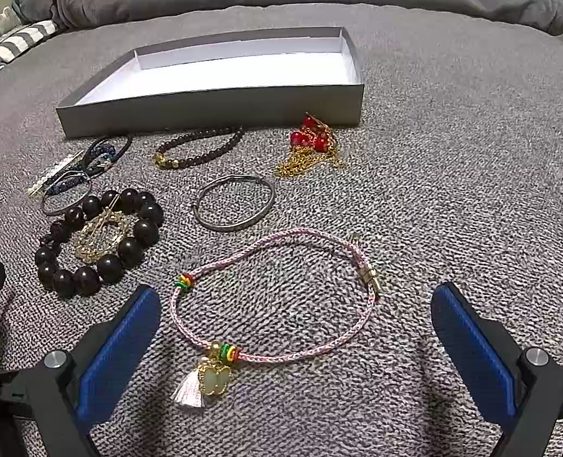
The point at (205,8) has a depth from the camera of 0.703 m.
The real-world distance between the point at (36,134) and the point at (172,170) is approximately 0.237 m.
Along the optical axis, the point at (22,168) is offset behind the point at (379,374) by 0.138 m.
Of the point at (323,282) and the point at (268,18), the more distant from the viewpoint is the point at (268,18).
From where the picture was taken, the point at (36,134) is about 0.306 m away.
